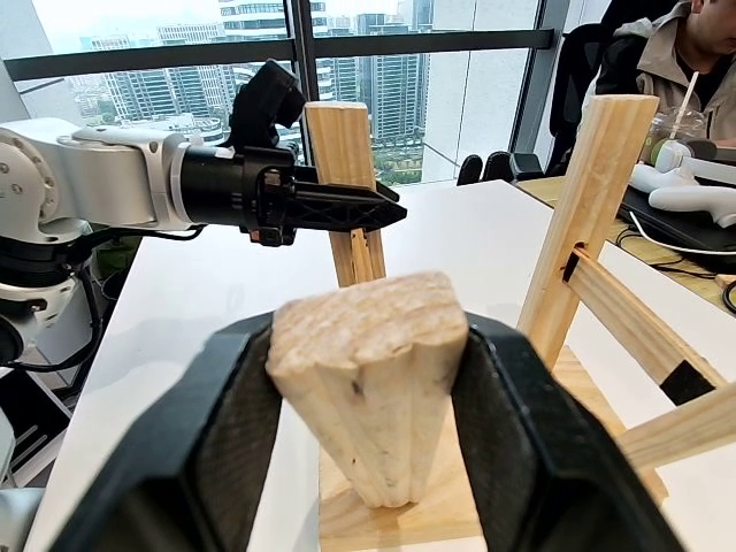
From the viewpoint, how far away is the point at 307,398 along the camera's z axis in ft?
0.27

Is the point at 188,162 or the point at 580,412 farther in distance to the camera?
the point at 188,162

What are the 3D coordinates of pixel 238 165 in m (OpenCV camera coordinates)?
(-0.086, -0.088, 0.233)

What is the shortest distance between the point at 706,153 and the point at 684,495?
60.0 centimetres

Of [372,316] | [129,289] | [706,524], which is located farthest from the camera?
[129,289]

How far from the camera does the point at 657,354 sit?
0.15m

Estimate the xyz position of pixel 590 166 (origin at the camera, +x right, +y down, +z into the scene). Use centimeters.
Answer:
(11.3, -6.6, 17.8)

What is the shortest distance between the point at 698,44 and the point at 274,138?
118.2 centimetres

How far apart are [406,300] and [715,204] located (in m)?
0.65

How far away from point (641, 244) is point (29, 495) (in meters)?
0.72

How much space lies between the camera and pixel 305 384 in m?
0.08

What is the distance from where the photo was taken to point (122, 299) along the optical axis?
0.46 meters

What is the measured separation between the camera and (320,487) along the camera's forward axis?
251 mm

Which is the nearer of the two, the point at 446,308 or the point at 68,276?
the point at 446,308

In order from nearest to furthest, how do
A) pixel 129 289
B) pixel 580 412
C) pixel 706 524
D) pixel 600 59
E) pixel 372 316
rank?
pixel 580 412 → pixel 372 316 → pixel 706 524 → pixel 129 289 → pixel 600 59

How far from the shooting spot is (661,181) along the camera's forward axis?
0.56m

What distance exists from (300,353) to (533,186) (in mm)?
689

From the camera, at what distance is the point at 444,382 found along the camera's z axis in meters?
0.09

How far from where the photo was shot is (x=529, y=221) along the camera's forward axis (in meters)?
0.55

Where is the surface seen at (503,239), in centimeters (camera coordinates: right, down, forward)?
(19.7, -8.2, 50.8)

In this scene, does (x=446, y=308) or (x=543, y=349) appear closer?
(x=446, y=308)

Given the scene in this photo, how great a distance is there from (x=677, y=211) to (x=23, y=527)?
0.82 meters

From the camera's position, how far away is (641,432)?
6.56 inches
